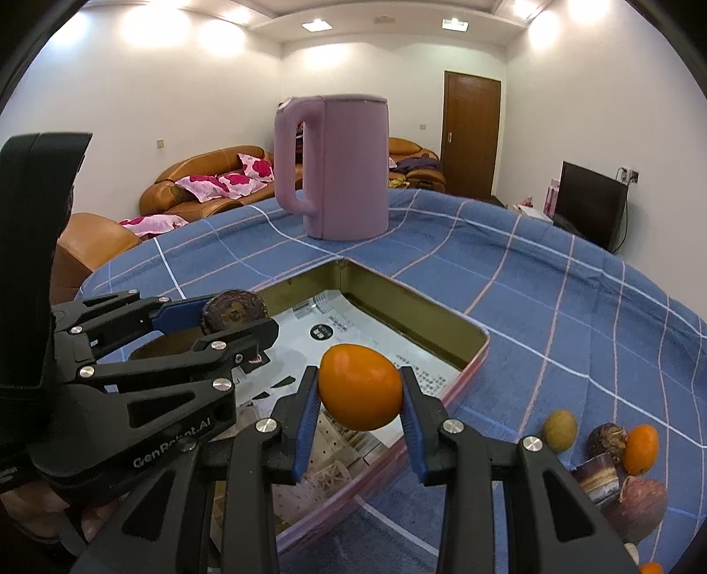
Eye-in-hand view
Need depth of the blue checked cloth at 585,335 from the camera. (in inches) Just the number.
8.4

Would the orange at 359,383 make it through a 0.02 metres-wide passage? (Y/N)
N

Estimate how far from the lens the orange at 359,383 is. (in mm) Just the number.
98

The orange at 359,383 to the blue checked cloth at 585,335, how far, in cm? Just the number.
27.2

